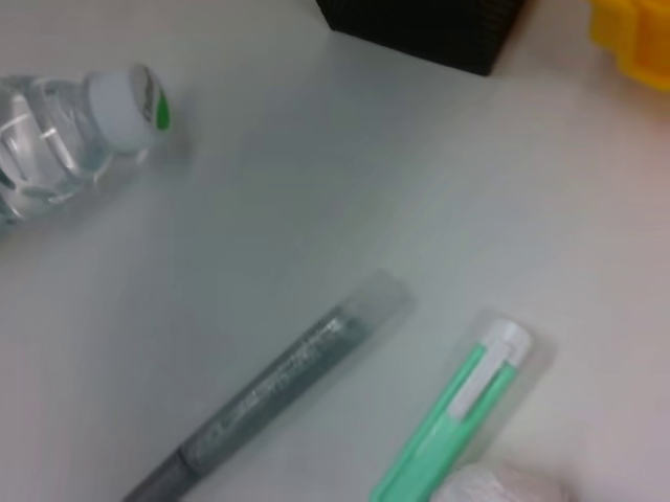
[request] Point to the bottle cap.
[reply] (129, 99)
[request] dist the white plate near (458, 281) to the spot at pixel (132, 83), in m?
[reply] This photo doesn't show any white plate.
